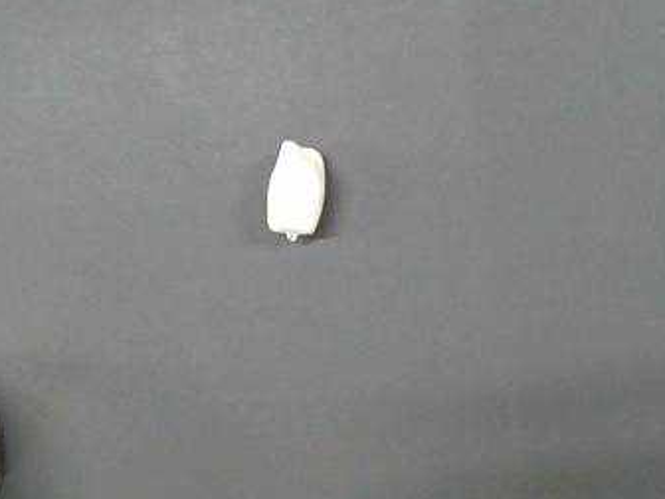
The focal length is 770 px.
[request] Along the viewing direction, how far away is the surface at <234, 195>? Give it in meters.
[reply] Looking through the camera, the surface at <234, 195> is about 0.560 metres away.
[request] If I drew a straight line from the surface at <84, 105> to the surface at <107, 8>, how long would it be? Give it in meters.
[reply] The estimated distance from the surface at <107, 8> to the surface at <84, 105> is 0.068 metres.
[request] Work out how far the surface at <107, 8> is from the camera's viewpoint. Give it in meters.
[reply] The distance between the lens and the surface at <107, 8> is 0.556 metres.
